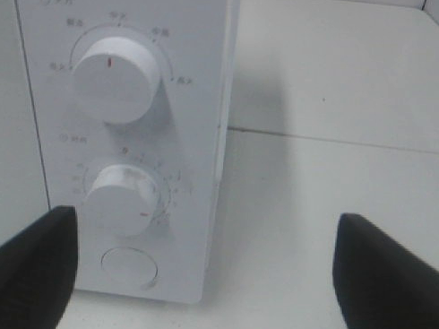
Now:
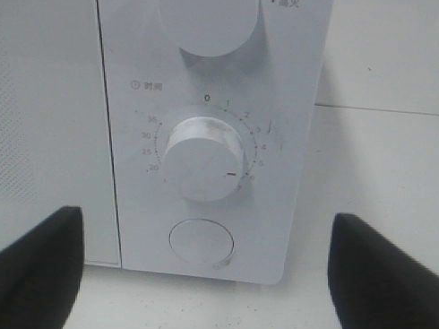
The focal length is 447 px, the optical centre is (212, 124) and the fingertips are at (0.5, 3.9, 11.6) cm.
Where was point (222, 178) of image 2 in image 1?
[136, 217]
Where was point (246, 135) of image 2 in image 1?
[161, 181]
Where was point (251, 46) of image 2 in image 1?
[158, 112]
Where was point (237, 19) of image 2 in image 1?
[137, 97]
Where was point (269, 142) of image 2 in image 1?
[180, 187]
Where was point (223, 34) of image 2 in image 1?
[126, 108]
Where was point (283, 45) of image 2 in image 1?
[184, 112]
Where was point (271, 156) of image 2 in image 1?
[183, 198]
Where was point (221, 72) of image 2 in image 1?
[135, 131]
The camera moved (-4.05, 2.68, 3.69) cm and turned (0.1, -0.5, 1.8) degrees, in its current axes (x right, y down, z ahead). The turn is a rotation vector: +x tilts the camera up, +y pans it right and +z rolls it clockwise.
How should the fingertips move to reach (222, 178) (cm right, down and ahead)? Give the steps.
Same point in image 1: (136, 217)
Lens distortion: small
With the camera's turn undone = (136, 217) rotated by (-0.1, 0.5, -1.8) degrees = (143, 220)
Disparity in x = 143 - 222 = -79 px
Pixels from centre = 143 - 212 = -69 px
Depth = (focal length · move right - pixels from centre · move ahead) / disparity = (447 · (-4.05) - (-69) · 3.69) / (-79) = (-1810.35 - (-254.61)) / (-79) = -1555.74 / (-79) = 19.7 cm
Right of the camera = (x - centre x) · depth / focal length = (222 - 212) · 19.7 / 447 = 0.4 cm
Down from the camera = (y - centre y) · depth / focal length = (178 - 124) · 19.7 / 447 = 2.4 cm
Offset = (right, down, depth) - fingertips = (0.4, 2.4, 19.7) - (0.5, 3.9, 11.6) = (-0.1, -1.5, 8.1) cm
Would closing now pinch that exact spot? no
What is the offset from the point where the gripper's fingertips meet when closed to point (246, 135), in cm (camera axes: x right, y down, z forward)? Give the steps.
Same point in image 1: (161, 181)
Lens distortion: small
With the camera's turn undone = (161, 181) rotated by (-0.1, 0.5, -1.8) degrees = (167, 183)
Disparity in x = 167 - 246 = -79 px
Pixels from centre = 167 - 212 = -45 px
Depth = (focal length · move right - pixels from centre · move ahead) / disparity = (447 · (-4.05) - (-45) · 3.69) / (-79) = (-1810.35 - (-166.05)) / (-79) = -1644.3 / (-79) = 20.8 cm
Right of the camera = (x - centre x) · depth / focal length = (246 - 212) · 20.8 / 447 = 1.6 cm
Down from the camera = (y - centre y) · depth / focal length = (135 - 124) · 20.8 / 447 = 0.5 cm
Offset = (right, down, depth) - fingertips = (1.6, 0.5, 20.8) - (0.5, 3.9, 11.6) = (1.1, -3.4, 9.2) cm
Would closing now pinch that exact spot? no
